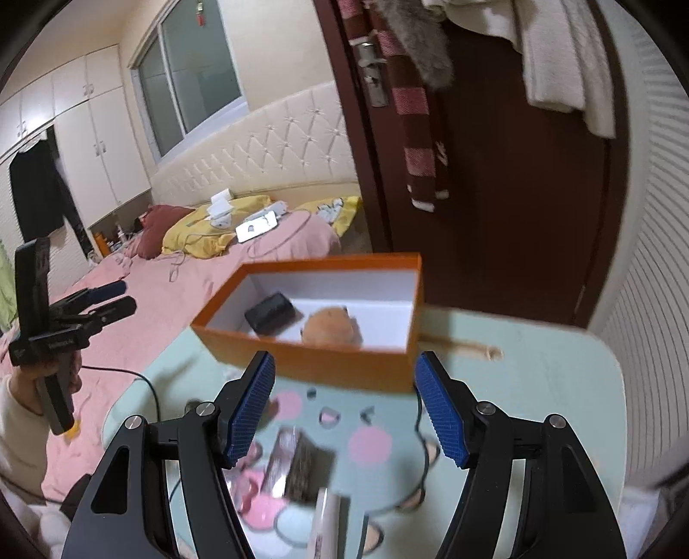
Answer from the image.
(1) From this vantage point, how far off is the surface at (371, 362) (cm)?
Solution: 19.1 cm
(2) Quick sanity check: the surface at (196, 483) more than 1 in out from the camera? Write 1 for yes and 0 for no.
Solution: 1
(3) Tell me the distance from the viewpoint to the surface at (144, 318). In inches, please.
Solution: 25.3 in
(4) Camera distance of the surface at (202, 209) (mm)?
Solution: 1144 mm
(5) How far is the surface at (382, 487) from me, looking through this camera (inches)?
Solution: 6.1 in
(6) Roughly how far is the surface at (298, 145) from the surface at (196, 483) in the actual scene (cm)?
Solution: 92.4 cm
